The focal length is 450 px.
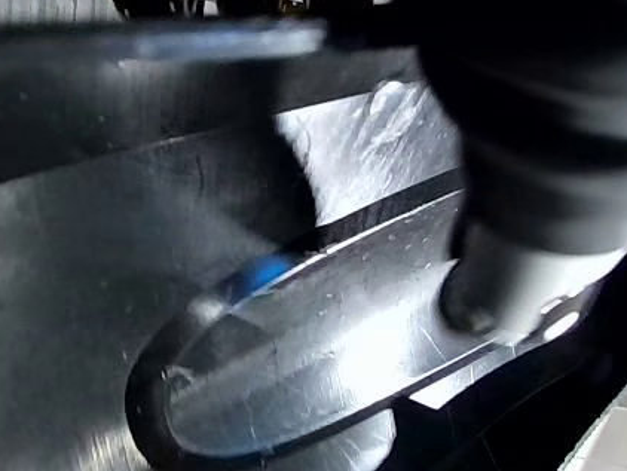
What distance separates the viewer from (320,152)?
3.78 inches

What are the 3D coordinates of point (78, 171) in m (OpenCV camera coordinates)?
(-0.040, -0.011, 0.076)

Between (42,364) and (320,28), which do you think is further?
(42,364)

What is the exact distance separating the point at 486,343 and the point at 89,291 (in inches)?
6.27

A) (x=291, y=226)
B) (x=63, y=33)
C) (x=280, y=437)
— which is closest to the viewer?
(x=63, y=33)

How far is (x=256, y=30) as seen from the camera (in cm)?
6.4

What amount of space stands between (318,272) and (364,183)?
0.03 m

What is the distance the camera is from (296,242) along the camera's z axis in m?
0.12

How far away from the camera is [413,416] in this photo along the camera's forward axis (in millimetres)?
203

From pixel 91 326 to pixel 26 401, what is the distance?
42 millimetres

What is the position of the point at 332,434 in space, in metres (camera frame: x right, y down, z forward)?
(0.008, 0.078, 0.178)

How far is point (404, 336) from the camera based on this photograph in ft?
0.55

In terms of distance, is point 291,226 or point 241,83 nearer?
point 241,83

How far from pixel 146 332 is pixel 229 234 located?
0.04 m

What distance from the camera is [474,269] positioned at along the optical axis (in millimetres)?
80

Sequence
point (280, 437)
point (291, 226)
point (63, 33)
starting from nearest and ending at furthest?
point (63, 33)
point (291, 226)
point (280, 437)

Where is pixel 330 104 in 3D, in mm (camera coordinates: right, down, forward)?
(3, -24, 82)

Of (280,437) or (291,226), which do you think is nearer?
(291,226)

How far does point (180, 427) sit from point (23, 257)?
0.07m

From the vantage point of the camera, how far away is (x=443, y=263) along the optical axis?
0.15m

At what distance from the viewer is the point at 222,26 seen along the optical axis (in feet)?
0.20

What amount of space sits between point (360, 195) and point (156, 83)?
6.7 centimetres

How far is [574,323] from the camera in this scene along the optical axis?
24.7 centimetres
